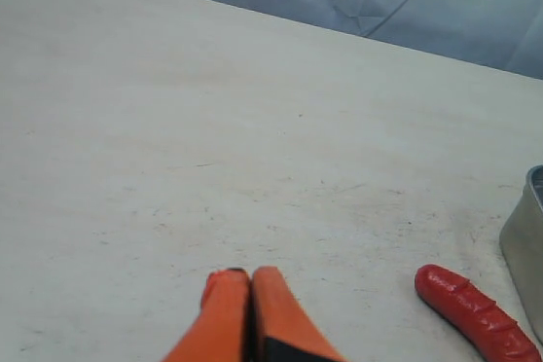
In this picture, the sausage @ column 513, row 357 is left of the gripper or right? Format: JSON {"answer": "right"}
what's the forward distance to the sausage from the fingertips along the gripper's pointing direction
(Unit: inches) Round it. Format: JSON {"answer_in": 5}
